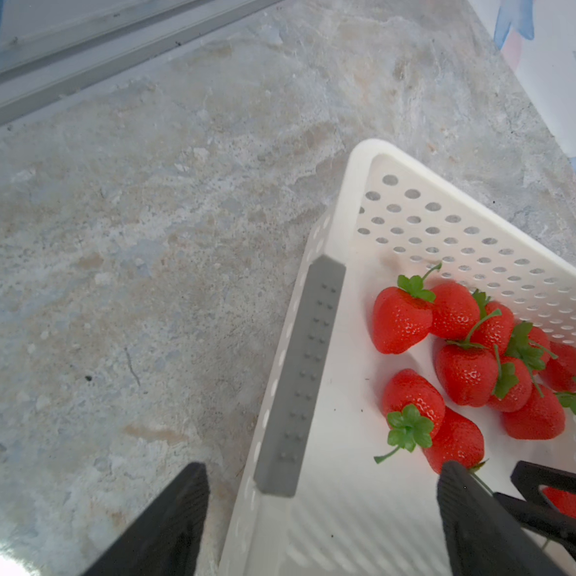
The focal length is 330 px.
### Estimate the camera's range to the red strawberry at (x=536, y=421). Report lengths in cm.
24.0 centimeters.

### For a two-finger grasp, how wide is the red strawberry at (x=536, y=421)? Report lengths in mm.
41 millimeters.

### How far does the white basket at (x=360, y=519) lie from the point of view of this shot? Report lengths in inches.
7.8 inches.

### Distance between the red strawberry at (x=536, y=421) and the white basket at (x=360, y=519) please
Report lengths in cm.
14.6 centimeters.

